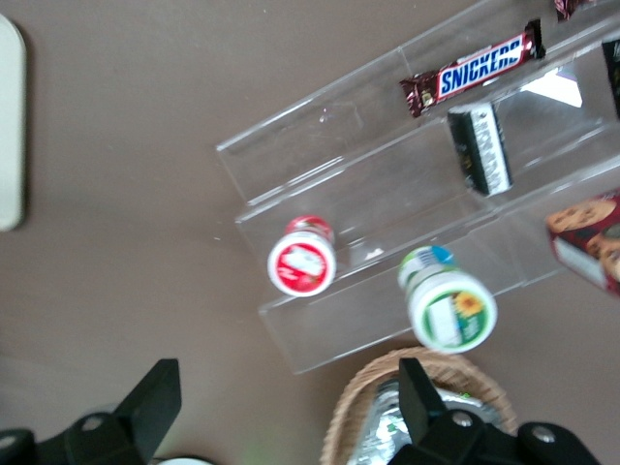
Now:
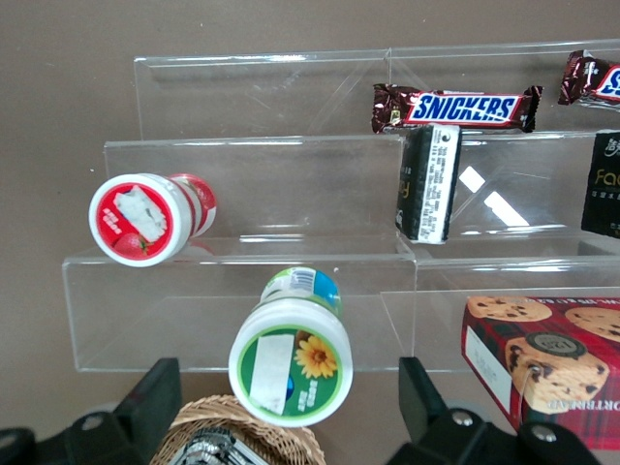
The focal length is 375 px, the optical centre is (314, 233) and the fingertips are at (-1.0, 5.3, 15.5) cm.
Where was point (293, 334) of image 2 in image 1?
[447, 297]
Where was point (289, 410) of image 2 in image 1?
[463, 340]
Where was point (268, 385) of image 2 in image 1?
[446, 330]
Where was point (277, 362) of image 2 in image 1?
[444, 316]
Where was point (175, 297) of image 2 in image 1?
[340, 303]
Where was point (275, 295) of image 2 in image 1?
[418, 277]
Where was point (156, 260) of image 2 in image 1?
[325, 285]
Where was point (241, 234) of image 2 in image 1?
[354, 240]
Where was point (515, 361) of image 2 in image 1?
[598, 254]
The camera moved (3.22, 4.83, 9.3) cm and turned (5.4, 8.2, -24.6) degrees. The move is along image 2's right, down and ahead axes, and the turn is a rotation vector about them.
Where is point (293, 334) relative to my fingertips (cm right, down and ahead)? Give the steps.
Match in image 1: (447, 297)
Lens distortion: small
With the camera's turn undone = (447, 297) rotated by (-5.4, -8.2, 24.6) degrees = (348, 369)
Shift in x = 348 − 293 = 55 px
Pixels from centre = 348 − 314 = 34 px
Depth = (focal length × move right − pixels from centre × move ahead) ÷ shift = (375 × 3.22 − 34 × 9.3) ÷ 55 = (1207.5 − 316.2) ÷ 55 = 891.3 ÷ 55 = 16.2 cm
Right of the camera = (x − centre x) × depth ÷ focal length = (293 − 314) × 16.2 ÷ 375 = -0.9 cm
Down from the camera = (y − centre y) × depth ÷ focal length = (334 − 233) × 16.2 ÷ 375 = 4.4 cm
Offset = (right, down, depth) − fingertips = (-0.9, 4.4, 16.2) − (-1.0, 5.3, 15.5) = (0.1, -0.9, 0.7) cm
If I closed now, would that point be between the fingertips? maybe
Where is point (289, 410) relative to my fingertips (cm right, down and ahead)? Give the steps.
Match in image 1: (463, 340)
Lens distortion: small
With the camera's turn undone = (463, 340) rotated by (-5.4, -8.2, 24.6) degrees = (345, 416)
Shift in x = 345 − 289 = 56 px
Pixels from centre = 345 − 314 = 31 px
Depth = (focal length × move right − pixels from centre × move ahead) ÷ shift = (375 × 3.22 − 31 × 9.3) ÷ 56 = (1207.5 − 288.3) ÷ 56 = 919.2 ÷ 56 = 16.4 cm
Right of the camera = (x − centre x) × depth ÷ focal length = (289 − 314) × 16.4 ÷ 375 = -1.1 cm
Down from the camera = (y − centre y) × depth ÷ focal length = (410 − 233) × 16.4 ÷ 375 = 7.7 cm
Offset = (right, down, depth) − fingertips = (-1.1, 7.7, 16.4) − (-1.0, 5.3, 15.5) = (-0.1, 2.4, 0.9) cm
If I closed now, would that point be between the fingertips? no
